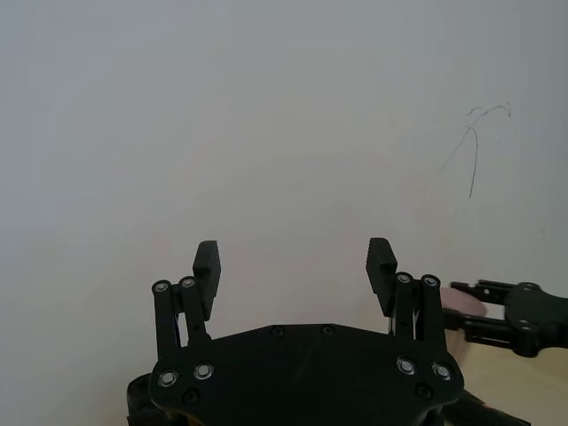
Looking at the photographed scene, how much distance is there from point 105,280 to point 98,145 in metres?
0.124

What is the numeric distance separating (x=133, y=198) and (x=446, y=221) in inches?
17.19

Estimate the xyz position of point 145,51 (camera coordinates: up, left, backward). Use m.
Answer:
(0.146, 0.123, -0.311)

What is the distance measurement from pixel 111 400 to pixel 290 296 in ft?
0.705

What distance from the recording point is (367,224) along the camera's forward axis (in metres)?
0.465

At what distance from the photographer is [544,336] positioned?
0.926 ft

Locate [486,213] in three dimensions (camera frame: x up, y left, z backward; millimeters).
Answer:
(2, -330, -562)

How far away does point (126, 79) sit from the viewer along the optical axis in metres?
0.308

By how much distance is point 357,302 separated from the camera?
485 mm

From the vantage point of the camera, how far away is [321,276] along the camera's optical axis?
0.450 m

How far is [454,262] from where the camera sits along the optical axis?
0.557m

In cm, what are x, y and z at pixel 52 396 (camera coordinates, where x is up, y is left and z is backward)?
(-16.4, 20.7, -31.1)

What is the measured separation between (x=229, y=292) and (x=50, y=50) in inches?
10.93

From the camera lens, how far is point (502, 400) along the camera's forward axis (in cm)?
57.9

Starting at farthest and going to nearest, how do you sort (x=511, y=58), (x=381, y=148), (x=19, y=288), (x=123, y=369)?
(x=511, y=58) > (x=381, y=148) > (x=123, y=369) > (x=19, y=288)

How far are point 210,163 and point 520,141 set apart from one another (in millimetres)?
515

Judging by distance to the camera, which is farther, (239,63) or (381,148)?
(381,148)

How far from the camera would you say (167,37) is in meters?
0.317

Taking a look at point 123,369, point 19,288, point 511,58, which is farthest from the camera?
point 511,58

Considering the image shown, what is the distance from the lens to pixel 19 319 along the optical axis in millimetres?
294

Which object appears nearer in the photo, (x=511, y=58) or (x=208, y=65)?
(x=208, y=65)

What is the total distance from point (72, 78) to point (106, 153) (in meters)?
0.065

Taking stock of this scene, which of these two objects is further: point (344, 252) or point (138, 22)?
point (344, 252)
